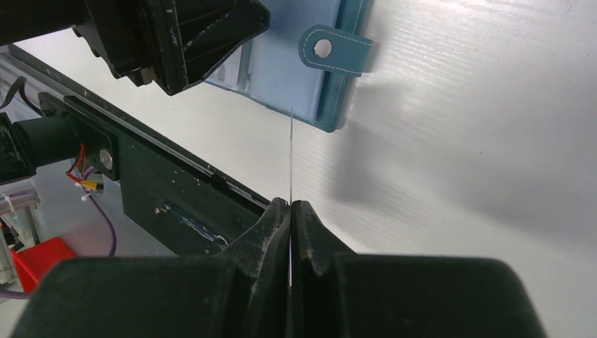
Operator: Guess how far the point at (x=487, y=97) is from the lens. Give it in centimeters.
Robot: Roughly 15.6cm.
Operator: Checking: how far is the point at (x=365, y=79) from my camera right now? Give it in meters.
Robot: Roughly 0.188m.
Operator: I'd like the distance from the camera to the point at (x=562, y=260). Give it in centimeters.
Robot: Roughly 16.1cm.
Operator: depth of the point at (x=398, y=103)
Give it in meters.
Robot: Roughly 0.182m.
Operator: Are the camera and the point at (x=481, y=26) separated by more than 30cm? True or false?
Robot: False.
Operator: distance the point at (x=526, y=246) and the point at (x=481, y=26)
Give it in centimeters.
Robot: Roughly 12.2cm.
